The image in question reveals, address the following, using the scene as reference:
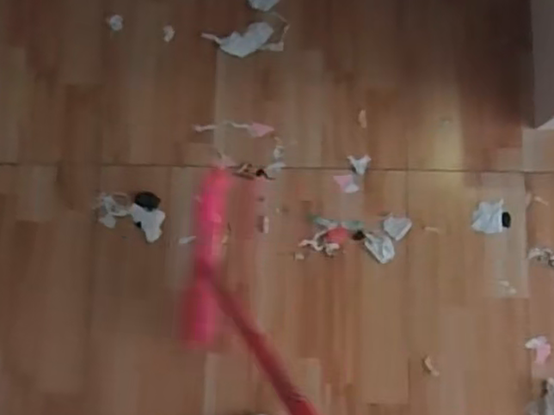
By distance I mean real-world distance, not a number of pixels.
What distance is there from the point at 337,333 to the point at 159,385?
13.41 inches

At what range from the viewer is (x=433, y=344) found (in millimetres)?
1193

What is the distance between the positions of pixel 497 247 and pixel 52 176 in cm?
85.5

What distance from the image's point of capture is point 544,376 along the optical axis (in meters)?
1.19

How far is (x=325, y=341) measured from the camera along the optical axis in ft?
3.93

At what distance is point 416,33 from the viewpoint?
127.3 cm

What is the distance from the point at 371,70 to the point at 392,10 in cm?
13.5

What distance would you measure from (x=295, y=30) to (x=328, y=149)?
249mm

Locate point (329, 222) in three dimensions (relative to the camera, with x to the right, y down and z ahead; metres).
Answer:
(0.099, 0.029, 1.213)

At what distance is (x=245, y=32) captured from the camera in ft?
4.14

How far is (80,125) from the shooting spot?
1.24 meters

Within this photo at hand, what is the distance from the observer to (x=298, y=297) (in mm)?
1208

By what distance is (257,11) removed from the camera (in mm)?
1266

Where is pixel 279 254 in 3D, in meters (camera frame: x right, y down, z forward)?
(0.004, 0.089, 1.212)

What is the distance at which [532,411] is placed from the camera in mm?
1180

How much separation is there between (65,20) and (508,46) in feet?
2.86

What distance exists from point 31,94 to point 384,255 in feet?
2.43

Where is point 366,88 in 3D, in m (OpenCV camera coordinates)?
(0.173, -0.231, 1.251)
